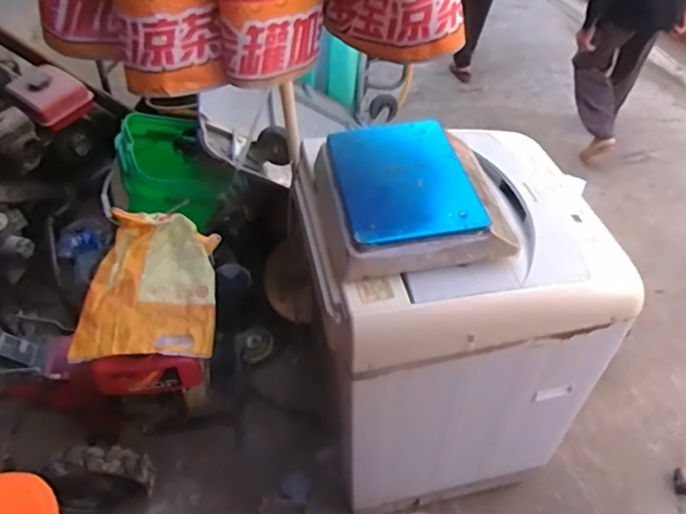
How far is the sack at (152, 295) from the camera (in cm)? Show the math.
Endpoints: (143, 213), (143, 354)
Physical size ≈ 30.4 cm
Size in pixels = 354 - 213 = 141 px
Focal length ≈ 550 px
Depth = focal length * physical size / size in pixels = 550 * 30.4 / 141 = 118.6 cm
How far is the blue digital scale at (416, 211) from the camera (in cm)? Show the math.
Endpoints: (317, 210), (492, 185)
Physical size ≈ 31.7 cm
Size in pixels = sqrt((492 - 317)^2 + (210 - 185)^2) = 177 px
Depth = focal length * physical size / size in pixels = 550 * 31.7 / 177 = 98.5 cm
